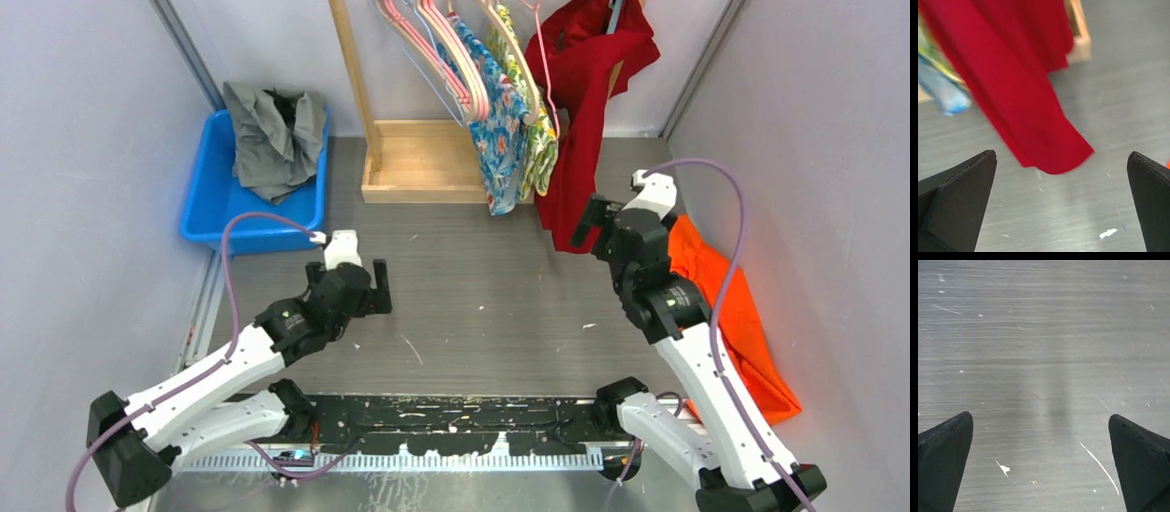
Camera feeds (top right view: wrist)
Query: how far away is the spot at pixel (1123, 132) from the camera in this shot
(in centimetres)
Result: around 39.7 cm
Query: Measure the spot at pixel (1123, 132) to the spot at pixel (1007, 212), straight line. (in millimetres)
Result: around 247 mm
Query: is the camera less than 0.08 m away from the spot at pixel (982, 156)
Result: no
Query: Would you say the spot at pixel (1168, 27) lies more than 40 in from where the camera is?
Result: no
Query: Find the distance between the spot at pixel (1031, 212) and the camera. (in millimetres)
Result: around 390 mm
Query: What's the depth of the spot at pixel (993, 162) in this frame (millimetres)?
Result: around 151 mm
